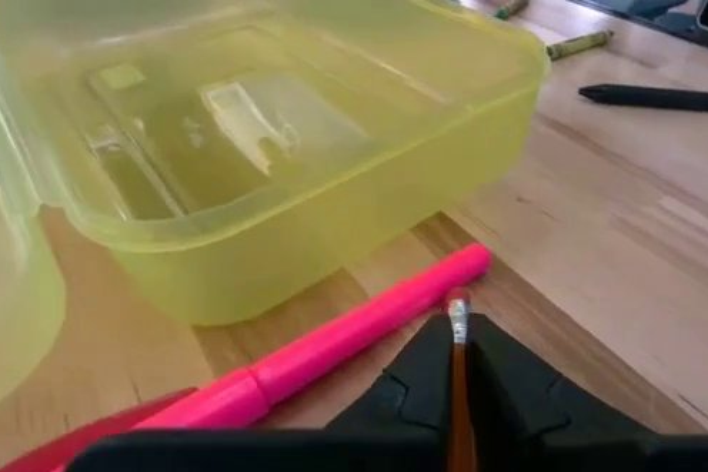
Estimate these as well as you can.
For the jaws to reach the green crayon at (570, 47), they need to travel 2.9 in right, 3.2 in up and 7.4 in forward.
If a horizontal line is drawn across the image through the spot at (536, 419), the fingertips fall above it.
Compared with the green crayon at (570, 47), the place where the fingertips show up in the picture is lower.
